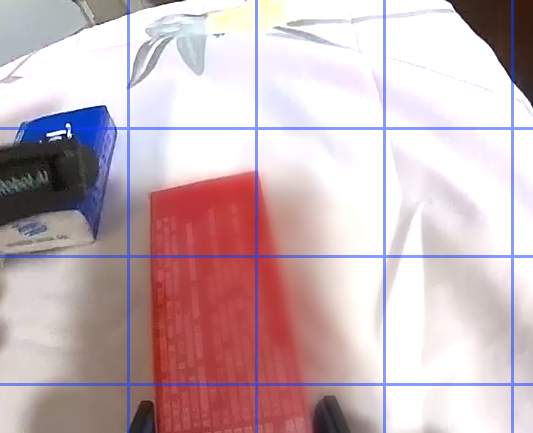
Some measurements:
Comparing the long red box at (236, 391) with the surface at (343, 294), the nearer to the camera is the long red box at (236, 391).
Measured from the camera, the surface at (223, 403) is 10.4 centimeters away.
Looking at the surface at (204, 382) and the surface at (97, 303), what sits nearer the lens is the surface at (204, 382).
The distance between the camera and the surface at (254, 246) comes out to 13.6 centimeters.
